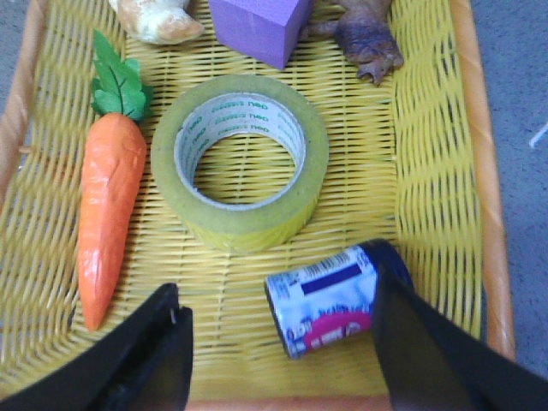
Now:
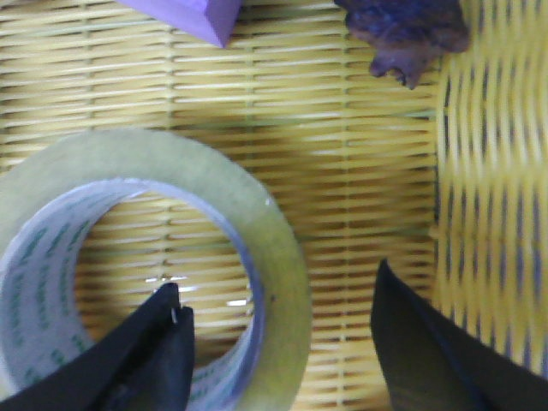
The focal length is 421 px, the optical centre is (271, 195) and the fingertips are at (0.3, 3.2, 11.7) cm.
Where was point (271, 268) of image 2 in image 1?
[309, 129]
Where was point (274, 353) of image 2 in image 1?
[310, 164]
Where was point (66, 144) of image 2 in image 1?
[218, 79]
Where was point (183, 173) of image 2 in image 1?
[270, 91]
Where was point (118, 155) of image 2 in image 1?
[241, 82]
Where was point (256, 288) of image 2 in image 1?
[302, 137]
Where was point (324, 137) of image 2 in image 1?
[334, 111]
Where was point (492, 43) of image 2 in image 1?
[413, 59]
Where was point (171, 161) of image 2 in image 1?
[265, 86]
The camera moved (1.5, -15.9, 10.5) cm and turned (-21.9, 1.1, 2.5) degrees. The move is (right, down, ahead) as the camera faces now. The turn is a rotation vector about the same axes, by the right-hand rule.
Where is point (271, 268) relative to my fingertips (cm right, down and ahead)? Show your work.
Match in image 1: (309, 129)
Lens distortion: small
With the camera's turn undone = (309, 129) rotated by (21.9, -1.1, -2.5) degrees = (299, -58)
Parallax in y = -58 - 268 = -326 px
Pixels from centre = -58 - 195 = -253 px
Depth = (focal length · move down - pixels from centre · move ahead) / parallax = (421 · (-15.9) - (-253) · 10.5) / (-326) = (-6693.9 - (-2656.5)) / (-326) = -4037.4 / (-326) = 12.4 cm
Right of the camera = (x - centre x) · depth / focal length = (271 - 271) · 12.4 / 421 = 0.0 cm
Down from the camera = (y - centre y) · depth / focal length = (268 - 195) · 12.4 / 421 = 2.2 cm
Offset = (right, down, depth) - fingertips = (0.0, 2.2, 12.4) - (0.3, 3.2, 11.7) = (-0.3, -1.0, 0.7) cm
Between the fingers? maybe
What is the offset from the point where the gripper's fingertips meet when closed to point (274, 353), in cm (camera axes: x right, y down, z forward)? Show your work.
Match in image 1: (310, 164)
Lens distortion: small
With the camera's turn undone = (310, 164) rotated by (21.9, -1.1, -2.5) degrees = (300, -13)
Parallax in y = -13 - 353 = -366 px
Pixels from centre = -13 - 195 = -208 px
Depth = (focal length · move down - pixels from centre · move ahead) / parallax = (421 · (-15.9) - (-208) · 10.5) / (-366) = (-6693.9 - (-2184)) / (-366) = -4509.9 / (-366) = 12.3 cm
Right of the camera = (x - centre x) · depth / focal length = (274 - 271) · 12.3 / 421 = 0.1 cm
Down from the camera = (y - centre y) · depth / focal length = (353 - 195) · 12.3 / 421 = 4.6 cm
Offset = (right, down, depth) - fingertips = (0.1, 4.6, 12.3) - (0.3, 3.2, 11.7) = (-0.2, 1.4, 0.6) cm
Between the fingers? maybe
